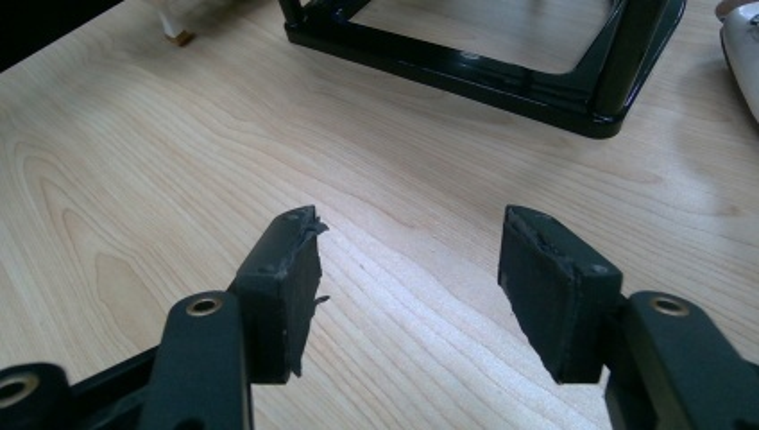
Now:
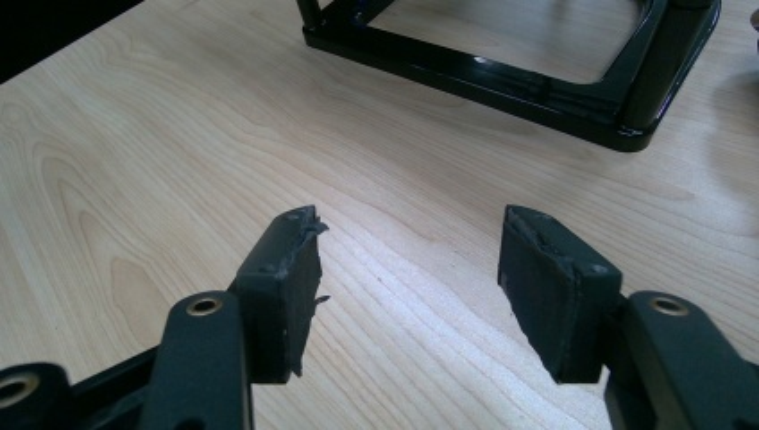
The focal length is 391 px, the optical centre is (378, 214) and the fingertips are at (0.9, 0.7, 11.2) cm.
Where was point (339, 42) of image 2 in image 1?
[321, 38]
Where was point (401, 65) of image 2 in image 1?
[383, 60]
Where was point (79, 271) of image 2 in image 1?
[63, 268]
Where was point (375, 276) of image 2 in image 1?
[357, 263]
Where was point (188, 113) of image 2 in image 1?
[171, 110]
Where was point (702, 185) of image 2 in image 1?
[669, 168]
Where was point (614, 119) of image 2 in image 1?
[586, 107]
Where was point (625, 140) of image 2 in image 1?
[597, 127]
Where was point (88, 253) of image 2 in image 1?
[72, 250]
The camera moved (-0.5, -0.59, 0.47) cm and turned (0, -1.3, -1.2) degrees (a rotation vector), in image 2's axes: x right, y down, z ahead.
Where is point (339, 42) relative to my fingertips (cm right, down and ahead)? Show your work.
Same point in image 1: (321, 38)
Lens distortion: small
With the camera's turn undone = (321, 38) rotated by (0, 1.3, 1.2) degrees = (334, 37)
Parallax in x = 334 - 339 = -5 px, too small to triangulate
Estimated depth: about 30.5 cm
Right of the camera = (x - centre x) * depth / focal length = (339 - 378) * 30.5 / 391 = -3.0 cm
Down from the camera = (y - centre y) * depth / focal length = (42 - 214) * 30.5 / 391 = -13.4 cm
Offset = (right, down, depth) - fingertips = (-3.0, -13.4, 30.5) - (0.9, 0.7, 11.2) = (-3.9, -14.1, 19.3) cm
Between the fingers? no
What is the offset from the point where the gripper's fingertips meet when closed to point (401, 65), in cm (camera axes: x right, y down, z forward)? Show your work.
Same point in image 1: (383, 60)
Lens distortion: small
With the camera's turn undone = (383, 60) rotated by (0, 1.3, 1.2) degrees = (395, 60)
Parallax in x = 395 - 401 = -6 px, too small to triangulate
Estimated depth: about 27.6 cm
Right of the camera = (x - centre x) * depth / focal length = (401 - 378) * 27.6 / 391 = 1.6 cm
Down from the camera = (y - centre y) * depth / focal length = (65 - 214) * 27.6 / 391 = -10.5 cm
Offset = (right, down, depth) - fingertips = (1.6, -10.5, 27.6) - (0.9, 0.7, 11.2) = (0.7, -11.2, 16.4) cm
Between the fingers? no
